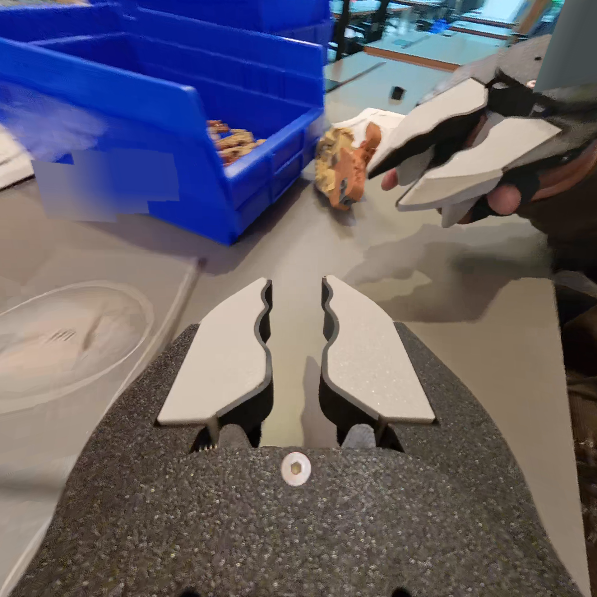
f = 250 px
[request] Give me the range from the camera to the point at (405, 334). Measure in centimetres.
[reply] 8.9 cm
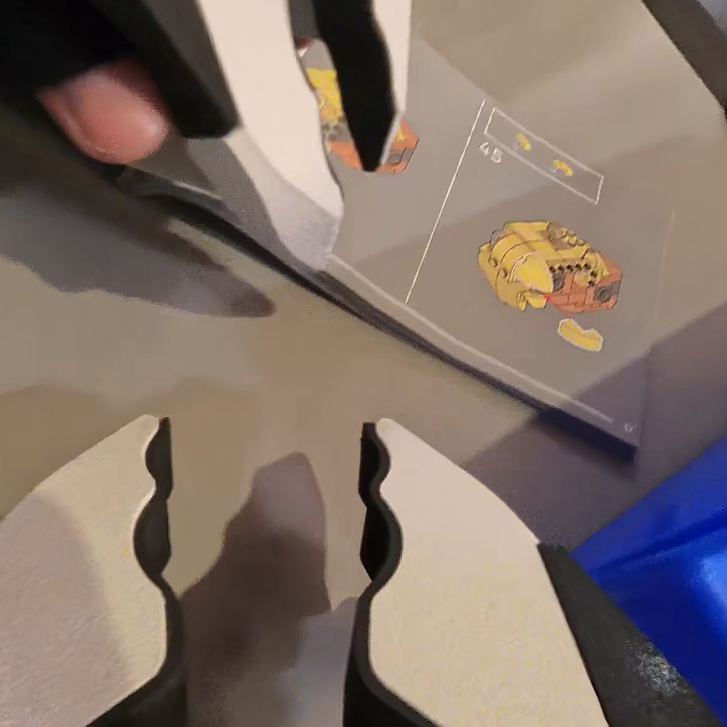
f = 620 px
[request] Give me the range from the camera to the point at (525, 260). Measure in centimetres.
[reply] 25.1 cm
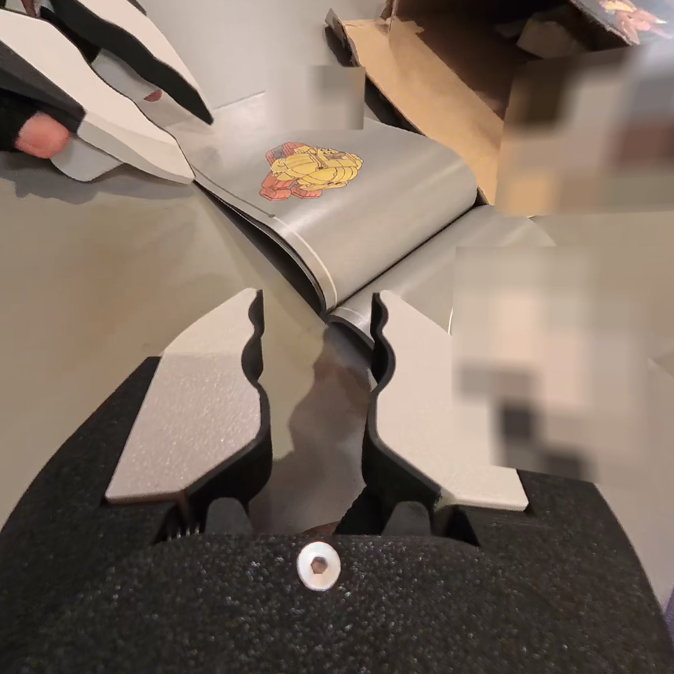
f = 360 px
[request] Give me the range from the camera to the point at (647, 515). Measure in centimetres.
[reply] 17.1 cm
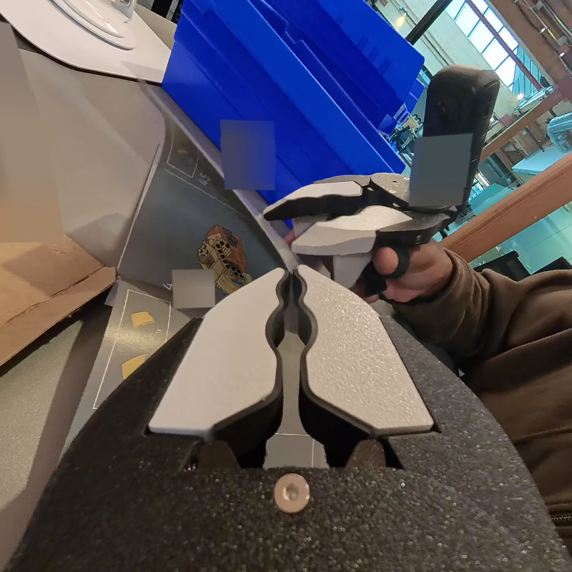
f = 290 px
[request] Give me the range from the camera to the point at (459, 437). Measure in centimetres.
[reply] 6.0 cm
